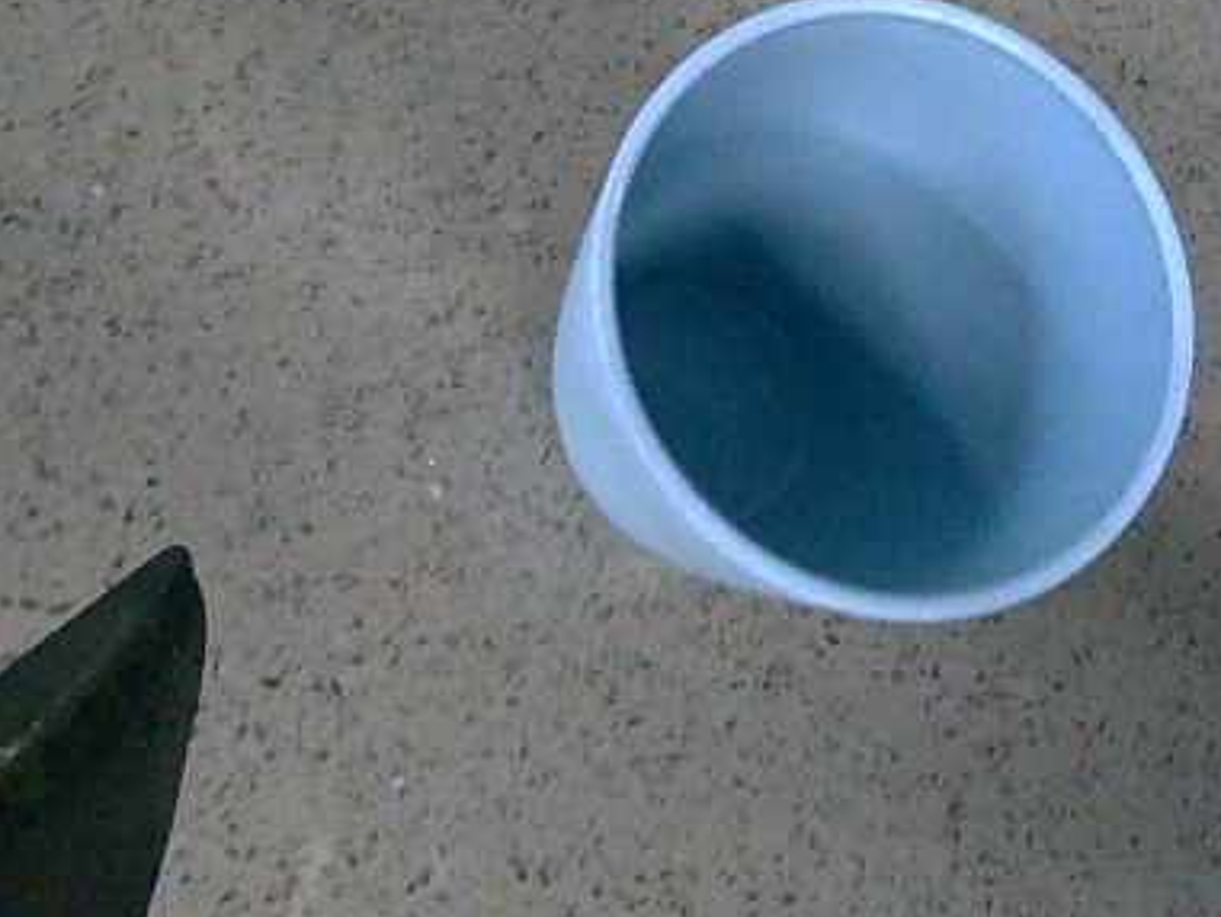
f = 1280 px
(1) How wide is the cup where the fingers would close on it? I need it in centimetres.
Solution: 7.5 cm.
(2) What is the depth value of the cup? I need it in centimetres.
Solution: 22.9 cm.
